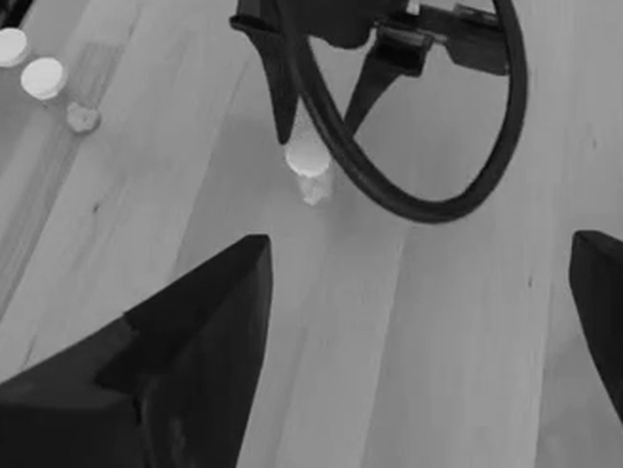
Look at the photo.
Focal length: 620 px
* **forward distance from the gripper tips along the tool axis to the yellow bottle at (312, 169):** 0.239 m.
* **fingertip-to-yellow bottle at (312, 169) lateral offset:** 0.046 m left.
